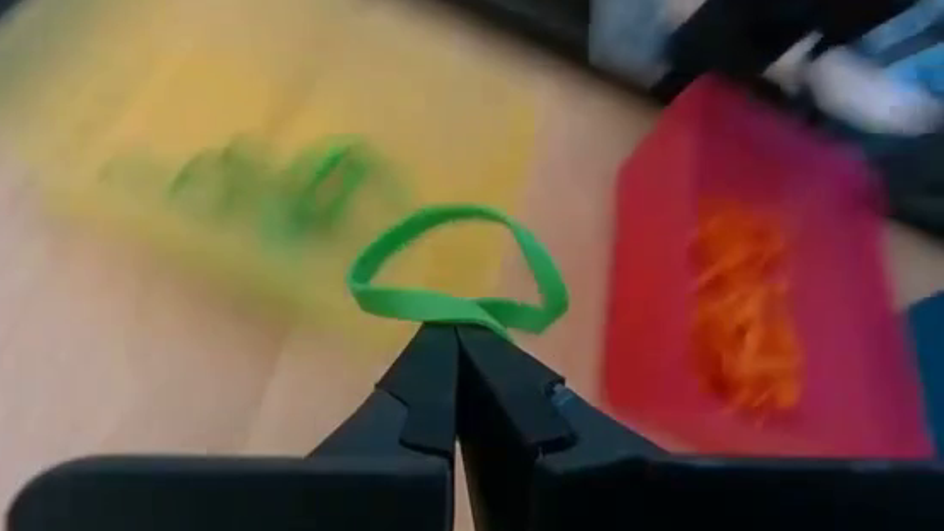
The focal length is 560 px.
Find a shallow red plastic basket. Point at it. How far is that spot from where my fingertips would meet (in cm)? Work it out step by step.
Where the fingertips would meet: pixel (453, 351), depth ≈ 11.0 cm
Shallow red plastic basket: pixel (726, 149), depth ≈ 31.2 cm
Ahead = object depth - fingertip depth = 31.2 - 11.0 = 20.2 cm
Right of the fingertips ≈ 17.4 cm
Down from the fingertips ≈ -7.9 cm
Straight-line distance = sqrt(ahead^2 + right^2 + down^2) = sqrt(20.2^2 + 17.4^2 + (-7.9)^2) = 27.8 cm
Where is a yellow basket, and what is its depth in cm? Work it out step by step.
Pixel: (190, 45)
Edges: (22, 7), (451, 200)
Size in the image = sqrt((451 - 22)^2 + (200 - 7)^2) = 470 px
Actual size ≈ 22.2 cm
Distance = focal length * actual size / size in the image = 560 * 22.2 / 470 = 26.5 cm
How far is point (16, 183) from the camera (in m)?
0.222
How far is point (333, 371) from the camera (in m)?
0.232
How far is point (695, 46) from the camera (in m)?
0.355
